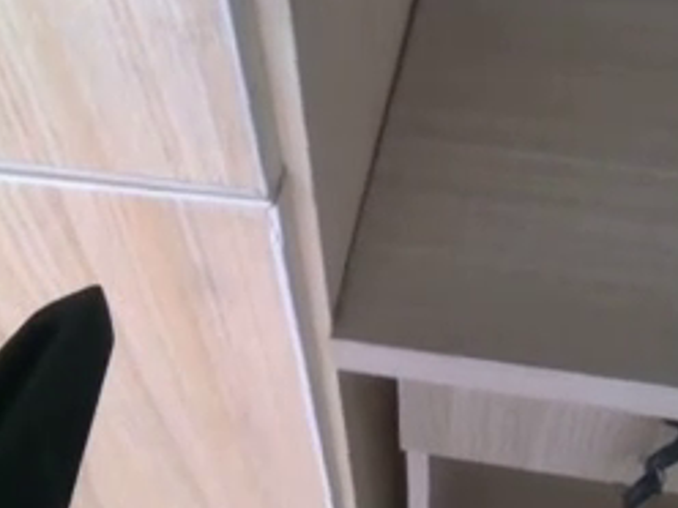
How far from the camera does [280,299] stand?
381mm

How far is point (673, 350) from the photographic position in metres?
0.411

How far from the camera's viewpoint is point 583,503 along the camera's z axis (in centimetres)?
97.7

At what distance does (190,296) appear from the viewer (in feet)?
1.281

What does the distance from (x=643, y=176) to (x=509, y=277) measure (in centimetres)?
10.0

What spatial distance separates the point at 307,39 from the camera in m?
0.316

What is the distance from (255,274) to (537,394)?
0.151 metres

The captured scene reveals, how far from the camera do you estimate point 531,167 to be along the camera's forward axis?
0.485 meters

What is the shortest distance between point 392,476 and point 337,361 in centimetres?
27.9

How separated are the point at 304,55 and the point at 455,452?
29.6cm

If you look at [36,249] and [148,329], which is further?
[148,329]

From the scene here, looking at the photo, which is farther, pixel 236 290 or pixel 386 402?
pixel 386 402

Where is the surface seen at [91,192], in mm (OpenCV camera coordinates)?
(-92, -22, 345)

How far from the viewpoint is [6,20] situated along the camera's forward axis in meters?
0.287

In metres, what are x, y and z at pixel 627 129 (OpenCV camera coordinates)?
(0.160, -0.067, 0.498)

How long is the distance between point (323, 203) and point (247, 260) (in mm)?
41

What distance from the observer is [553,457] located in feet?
1.653

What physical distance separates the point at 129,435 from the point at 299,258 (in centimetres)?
21.6

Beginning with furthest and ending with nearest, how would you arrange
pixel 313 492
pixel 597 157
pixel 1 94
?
1. pixel 313 492
2. pixel 597 157
3. pixel 1 94

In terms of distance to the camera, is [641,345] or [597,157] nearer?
[641,345]

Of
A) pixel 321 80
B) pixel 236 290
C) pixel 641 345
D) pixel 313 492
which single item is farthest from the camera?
pixel 313 492

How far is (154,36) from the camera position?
0.280 meters

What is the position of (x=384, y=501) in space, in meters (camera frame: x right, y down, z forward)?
(0.037, 0.197, 0.694)
